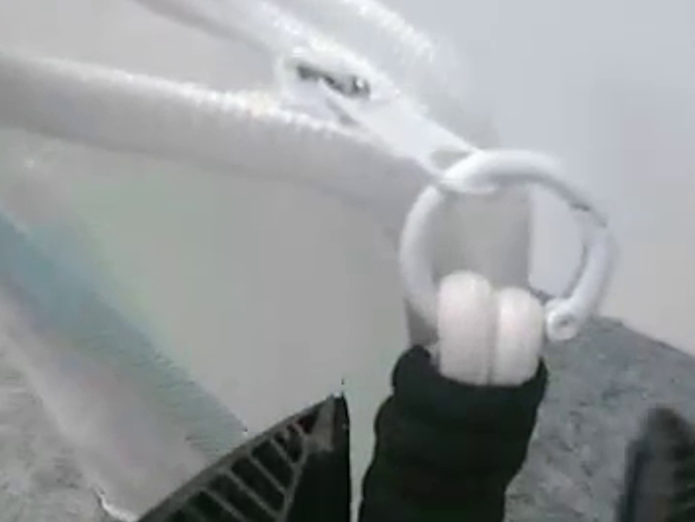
Let me know the depth of the spot at pixel <501, 69>. Answer in centimeters. Answer: 37.8 cm.
Distance of the spot at pixel <650, 99> from the lens in centimeters? Answer: 34.1 cm.
what depth is the spot at pixel <652, 344> at
Answer in centimeters. Answer: 35.6 cm.
Need the farther of the spot at pixel <26, 505> and the spot at pixel <572, 104> from the camera. Answer: The spot at pixel <572, 104>.
Tell me the distance from the viewpoint to the spot at pixel <682, 36>. Answer in centimeters. Answer: 32.4 cm.
The spot at pixel <682, 36> and the spot at pixel <650, 99>: distance in centimeters? Answer: 2.8 cm.
Say the depth of the spot at pixel <613, 110>. Answer in centimeters. Answer: 35.3 cm.
